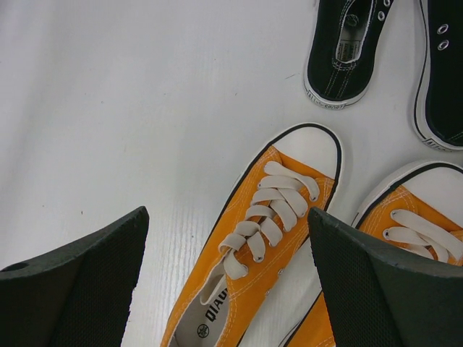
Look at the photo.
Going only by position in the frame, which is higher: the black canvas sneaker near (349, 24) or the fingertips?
The black canvas sneaker near (349, 24)
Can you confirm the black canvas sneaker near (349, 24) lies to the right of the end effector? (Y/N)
Y
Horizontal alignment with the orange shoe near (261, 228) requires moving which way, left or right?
Right
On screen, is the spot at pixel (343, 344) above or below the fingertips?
Below
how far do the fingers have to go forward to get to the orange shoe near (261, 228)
3.0cm
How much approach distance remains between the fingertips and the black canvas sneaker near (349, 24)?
18.4cm
